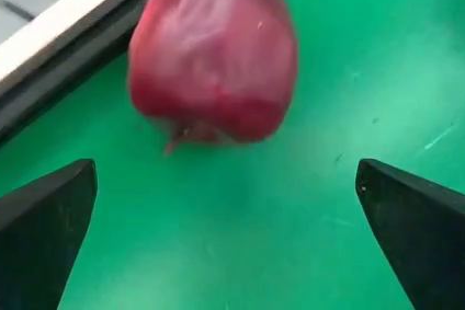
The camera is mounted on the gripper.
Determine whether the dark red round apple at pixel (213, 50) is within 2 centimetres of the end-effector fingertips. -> no
